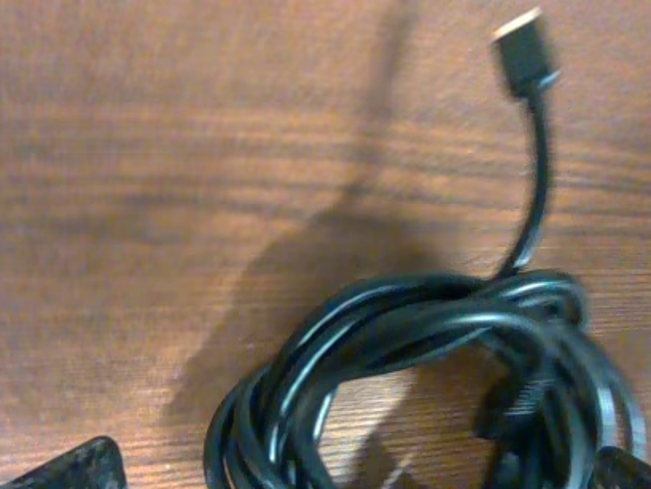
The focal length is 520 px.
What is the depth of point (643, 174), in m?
0.217
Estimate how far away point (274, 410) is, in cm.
13.8
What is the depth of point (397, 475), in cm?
16.9
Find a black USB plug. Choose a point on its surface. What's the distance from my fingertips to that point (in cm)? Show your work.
Where the fingertips would meet: pixel (361, 471), depth ~ 9.5 cm
Black USB plug: pixel (527, 61), depth ~ 15.1 cm
Forward = object depth - fingertip depth = 15.1 - 9.5 = 5.6 cm
Right of the fingertips ~ 4.8 cm
Down from the fingertips ~ -10.0 cm
Distance = sqrt(forward**2 + right**2 + down**2) = sqrt(5.6**2 + 4.8**2 + (-10.0)**2) = 12.4 cm
